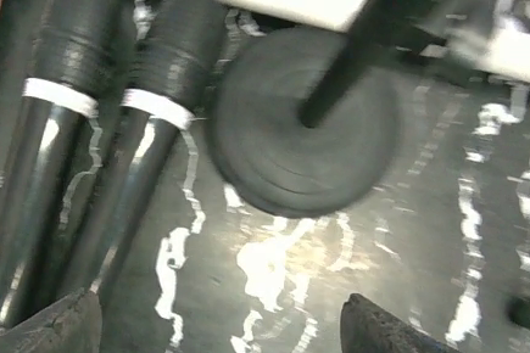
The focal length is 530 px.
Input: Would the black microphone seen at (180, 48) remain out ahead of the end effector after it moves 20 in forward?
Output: No.
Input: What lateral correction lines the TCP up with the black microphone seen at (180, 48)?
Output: 2.2 cm to the left.
